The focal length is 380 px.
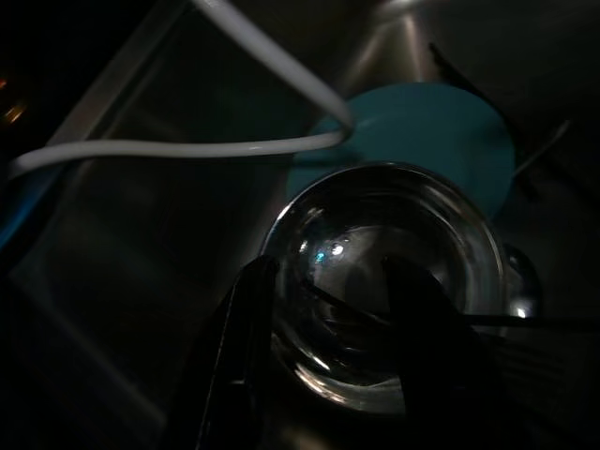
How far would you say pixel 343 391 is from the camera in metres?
0.26

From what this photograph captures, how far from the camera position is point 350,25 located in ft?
1.52

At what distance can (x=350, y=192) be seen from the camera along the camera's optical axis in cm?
30.6

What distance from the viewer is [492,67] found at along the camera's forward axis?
0.41 meters

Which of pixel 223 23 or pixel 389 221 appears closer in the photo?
pixel 223 23

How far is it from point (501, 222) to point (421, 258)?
0.10m

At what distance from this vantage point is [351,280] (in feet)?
0.95

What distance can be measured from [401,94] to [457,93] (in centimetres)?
6.2

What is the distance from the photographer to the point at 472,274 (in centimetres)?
26.7

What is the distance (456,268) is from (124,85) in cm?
28.5

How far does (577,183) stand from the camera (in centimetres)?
32.5

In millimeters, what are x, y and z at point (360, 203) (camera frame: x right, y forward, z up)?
(45, 307, 16)

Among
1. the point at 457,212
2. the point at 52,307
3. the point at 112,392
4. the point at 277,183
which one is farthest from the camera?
the point at 277,183

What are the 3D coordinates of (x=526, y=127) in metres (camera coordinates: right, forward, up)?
(0.213, 0.364, 0.093)

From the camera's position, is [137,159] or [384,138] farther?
[384,138]

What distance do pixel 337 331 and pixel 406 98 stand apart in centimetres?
28.8

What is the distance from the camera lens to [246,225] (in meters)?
0.40

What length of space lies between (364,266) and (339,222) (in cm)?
4.1

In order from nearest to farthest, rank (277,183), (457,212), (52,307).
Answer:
(52,307) < (457,212) < (277,183)

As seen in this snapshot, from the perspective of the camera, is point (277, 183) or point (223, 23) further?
point (277, 183)

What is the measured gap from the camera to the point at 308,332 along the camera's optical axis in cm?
27.4

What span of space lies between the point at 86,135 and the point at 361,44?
345 mm

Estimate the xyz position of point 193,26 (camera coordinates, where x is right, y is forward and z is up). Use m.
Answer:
(-0.092, 0.317, 0.164)
